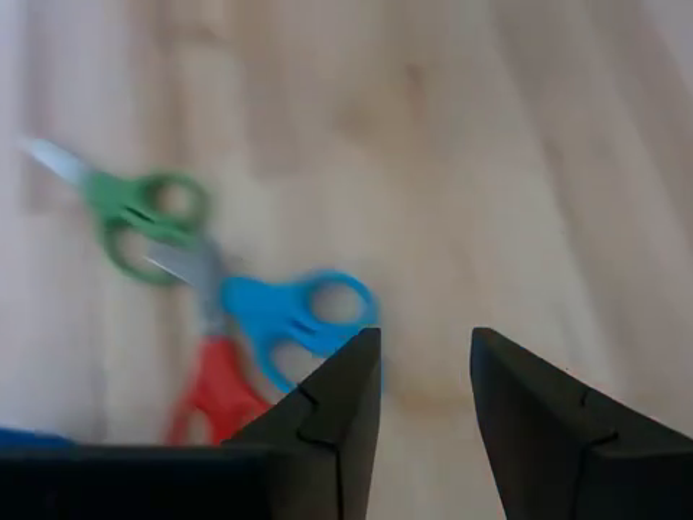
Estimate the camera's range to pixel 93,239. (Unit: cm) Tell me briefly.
The camera is separated from pixel 93,239 by 24.7 cm.
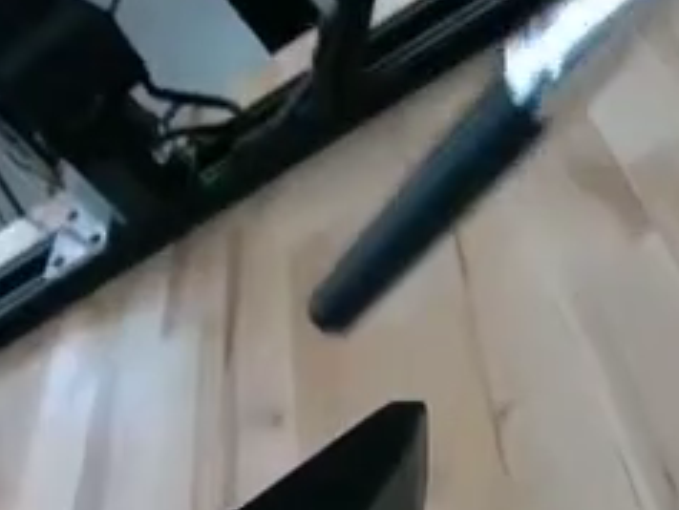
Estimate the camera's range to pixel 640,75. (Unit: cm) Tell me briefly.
The camera is separated from pixel 640,75 by 43.9 cm.
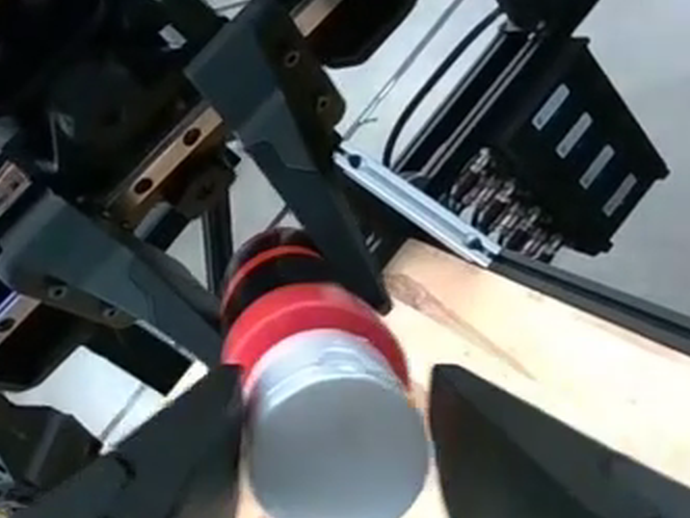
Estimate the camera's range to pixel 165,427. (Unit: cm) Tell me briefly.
The camera is separated from pixel 165,427 by 7.9 cm.
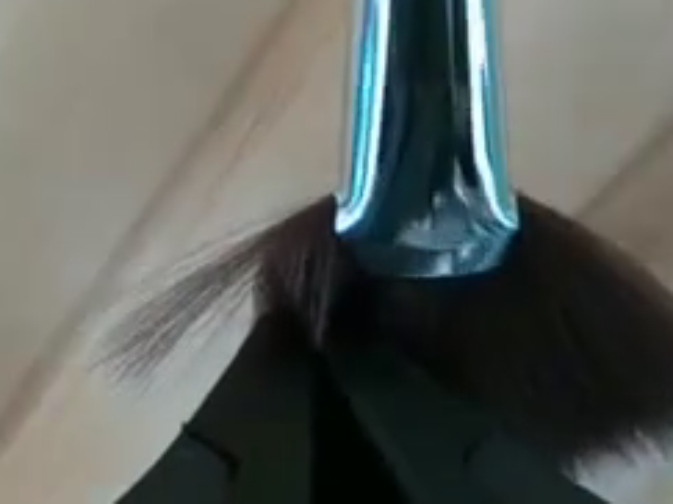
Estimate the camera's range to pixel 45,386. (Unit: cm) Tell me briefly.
The camera is separated from pixel 45,386 by 15.7 cm.
